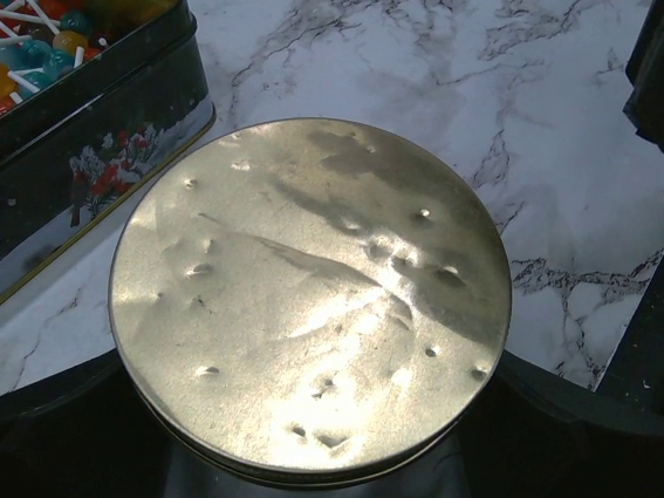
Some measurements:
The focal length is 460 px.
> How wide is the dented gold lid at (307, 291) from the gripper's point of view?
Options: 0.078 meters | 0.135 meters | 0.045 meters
0.078 meters
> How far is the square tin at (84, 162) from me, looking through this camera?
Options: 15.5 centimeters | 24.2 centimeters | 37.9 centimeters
15.5 centimeters
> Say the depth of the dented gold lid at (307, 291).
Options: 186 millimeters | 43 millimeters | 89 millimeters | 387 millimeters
89 millimeters
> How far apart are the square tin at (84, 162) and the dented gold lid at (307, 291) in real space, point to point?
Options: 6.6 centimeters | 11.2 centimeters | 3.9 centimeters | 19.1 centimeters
11.2 centimeters
